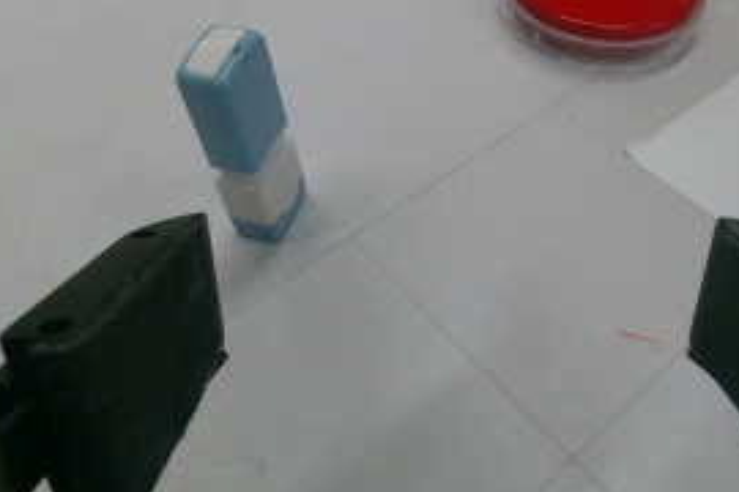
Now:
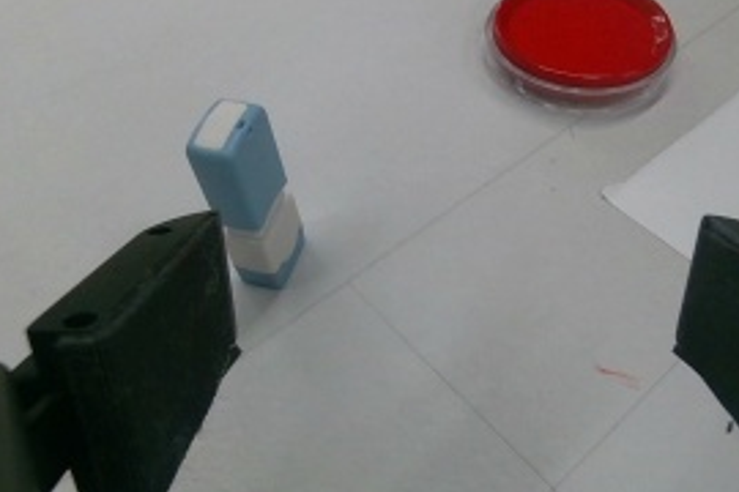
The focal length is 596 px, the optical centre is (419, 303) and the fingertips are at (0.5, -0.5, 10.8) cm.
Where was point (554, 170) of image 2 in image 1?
[573, 126]
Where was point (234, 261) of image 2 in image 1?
[228, 212]
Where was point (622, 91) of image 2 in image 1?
[647, 44]
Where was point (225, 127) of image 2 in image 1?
[220, 52]
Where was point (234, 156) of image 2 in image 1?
[228, 85]
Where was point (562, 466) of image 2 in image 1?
[582, 434]
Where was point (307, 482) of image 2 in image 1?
[305, 447]
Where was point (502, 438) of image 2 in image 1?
[517, 404]
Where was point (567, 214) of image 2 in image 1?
[588, 171]
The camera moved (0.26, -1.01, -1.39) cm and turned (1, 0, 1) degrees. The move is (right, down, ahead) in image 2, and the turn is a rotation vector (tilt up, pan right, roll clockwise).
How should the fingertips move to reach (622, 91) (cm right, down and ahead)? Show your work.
Match in image 1: (647, 44)
Lens distortion: small
With the camera's turn undone = (647, 44) rotated by (-1, 0, -1) degrees = (641, 52)
Shift in y = 52 - 91 = -39 px
Pixels from centre = 52 - 303 = -251 px
Depth = (focal length * move down - pixels from centre * move ahead) / shift = (596 * (-1.01) - (-251) * (-1.39)) / (-39) = (-601.96 - 348.89) / (-39) = -950.85 / (-39) = 24.4 cm
Right of the camera ~ 8.4 cm
Down from the camera ~ -8.8 cm
From the fingertips = (right, down, depth) - fingertips = (8.4, -8.8, 24.4) - (0.5, -0.5, 10.8) = (7.9, -8.3, 13.6) cm
Would closing now pinch that exact spot? no
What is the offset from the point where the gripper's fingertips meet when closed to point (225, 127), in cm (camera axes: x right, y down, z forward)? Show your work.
Match in image 1: (220, 52)
Lens distortion: small
With the camera's turn undone = (220, 52) rotated by (-1, 0, -1) degrees = (217, 68)
Shift in y = 68 - 127 = -59 px
Pixels from centre = 68 - 303 = -235 px
Depth = (focal length * move down - pixels from centre * move ahead) / shift = (596 * (-1.01) - (-235) * (-1.39)) / (-59) = (-601.96 - 326.65) / (-59) = -928.61 / (-59) = 15.7 cm
Right of the camera = (x - centre x) * depth / focal length = (225 - 419) * 15.7 / 596 = -5.1 cm
Down from the camera = (y - centre y) * depth / focal length = (127 - 303) * 15.7 / 596 = -4.6 cm
From the fingertips = (right, down, depth) - fingertips = (-5.1, -4.6, 15.7) - (0.5, -0.5, 10.8) = (-5.6, -4.1, 4.9) cm
Would closing now pinch that exact spot? no
